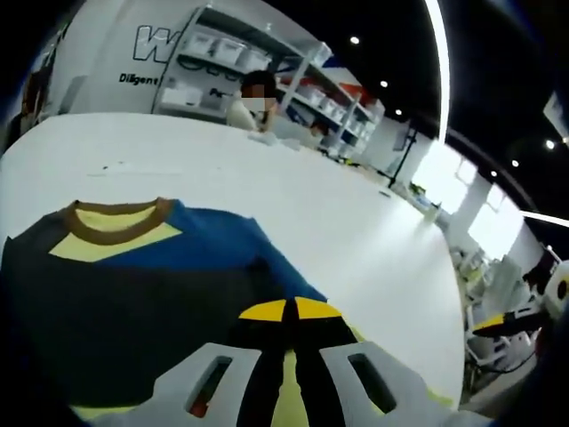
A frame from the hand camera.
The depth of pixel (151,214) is 16.9 cm.
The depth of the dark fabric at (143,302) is 9.5 cm.
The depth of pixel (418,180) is 462.9 cm.
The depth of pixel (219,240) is 18.7 cm.
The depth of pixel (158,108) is 123.6 cm.
